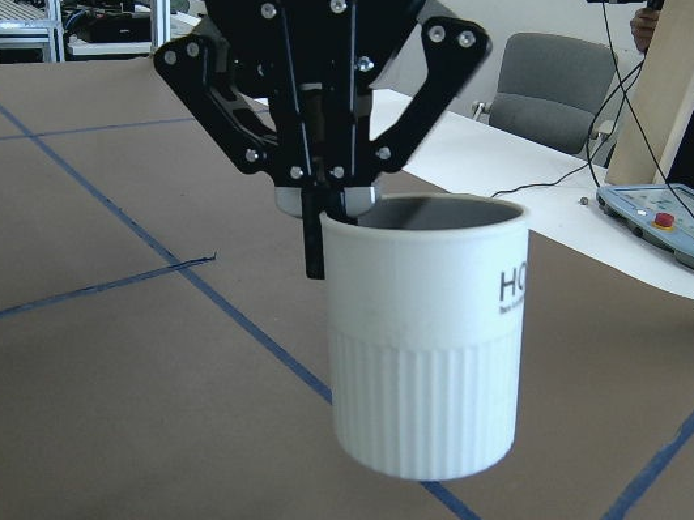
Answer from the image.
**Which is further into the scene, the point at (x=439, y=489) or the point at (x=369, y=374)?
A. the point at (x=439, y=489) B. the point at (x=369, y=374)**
A. the point at (x=439, y=489)

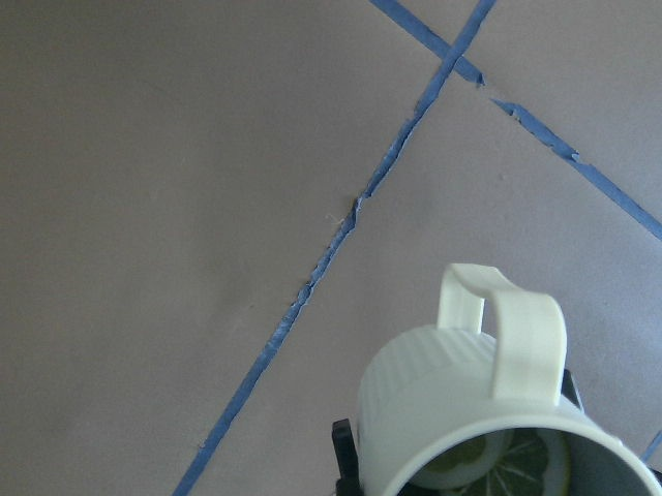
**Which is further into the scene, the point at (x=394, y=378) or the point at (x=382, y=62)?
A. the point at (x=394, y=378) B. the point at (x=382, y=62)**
B. the point at (x=382, y=62)

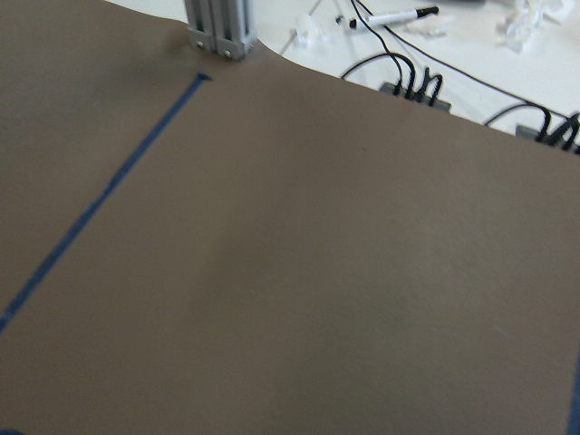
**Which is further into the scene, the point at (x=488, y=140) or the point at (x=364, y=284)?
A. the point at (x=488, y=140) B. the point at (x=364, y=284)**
A. the point at (x=488, y=140)

